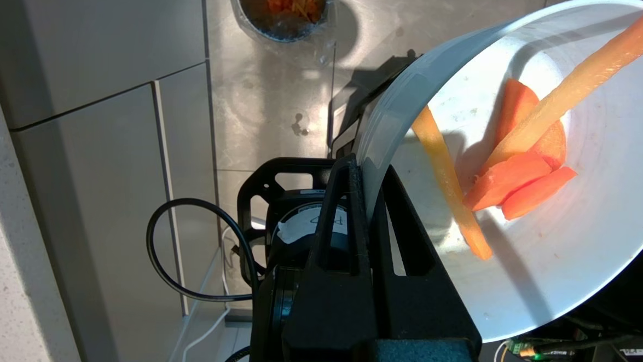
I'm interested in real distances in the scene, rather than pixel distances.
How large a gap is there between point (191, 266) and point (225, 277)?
0.410 metres

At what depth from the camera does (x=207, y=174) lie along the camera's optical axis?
3.281 ft

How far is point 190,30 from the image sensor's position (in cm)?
81.1

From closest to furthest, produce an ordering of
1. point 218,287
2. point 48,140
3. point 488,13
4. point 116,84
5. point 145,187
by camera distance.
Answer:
point 48,140 → point 116,84 → point 145,187 → point 488,13 → point 218,287

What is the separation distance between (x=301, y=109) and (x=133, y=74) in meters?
0.551

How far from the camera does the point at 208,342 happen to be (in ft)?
3.478

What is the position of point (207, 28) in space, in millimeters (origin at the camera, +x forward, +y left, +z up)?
(959, 306, 406)

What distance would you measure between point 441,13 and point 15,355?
1.067m

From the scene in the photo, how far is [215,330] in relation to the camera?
1142 millimetres

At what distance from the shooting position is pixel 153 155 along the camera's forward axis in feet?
2.178

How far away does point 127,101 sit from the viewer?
561mm

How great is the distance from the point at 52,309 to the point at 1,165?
0.169 m

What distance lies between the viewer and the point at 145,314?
2.153 ft

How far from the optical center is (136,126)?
0.597 metres

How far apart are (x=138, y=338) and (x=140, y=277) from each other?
106 millimetres

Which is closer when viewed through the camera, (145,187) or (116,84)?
(116,84)

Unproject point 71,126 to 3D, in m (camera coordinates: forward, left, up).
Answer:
(0.436, 0.303, 0.066)

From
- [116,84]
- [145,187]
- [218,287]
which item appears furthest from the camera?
[218,287]

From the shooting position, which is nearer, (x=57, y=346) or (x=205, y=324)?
(x=57, y=346)

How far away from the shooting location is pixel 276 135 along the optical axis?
110.8cm

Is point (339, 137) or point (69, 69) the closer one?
point (69, 69)

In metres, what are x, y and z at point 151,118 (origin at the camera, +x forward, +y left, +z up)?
(0.647, 0.306, 0.112)

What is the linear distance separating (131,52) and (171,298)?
507mm
